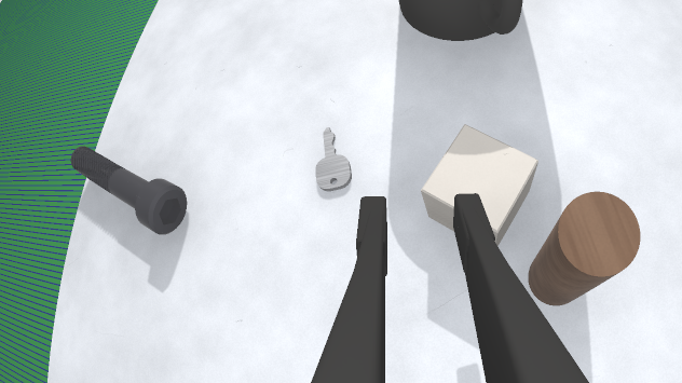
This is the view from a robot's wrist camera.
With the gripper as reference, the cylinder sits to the right.
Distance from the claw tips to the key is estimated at 8.2 centimetres.
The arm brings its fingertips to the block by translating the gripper 2.7 centimetres to the right, 0.7 centimetres up and 1.8 centimetres forward.
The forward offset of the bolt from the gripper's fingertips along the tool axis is 4.5 centimetres.
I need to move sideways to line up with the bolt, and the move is 14.7 centimetres to the left.
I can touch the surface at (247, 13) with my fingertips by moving 12.3 centimetres to the left, 6.4 centimetres up and 19.1 centimetres forward.
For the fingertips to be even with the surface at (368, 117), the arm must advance 9.4 centimetres.
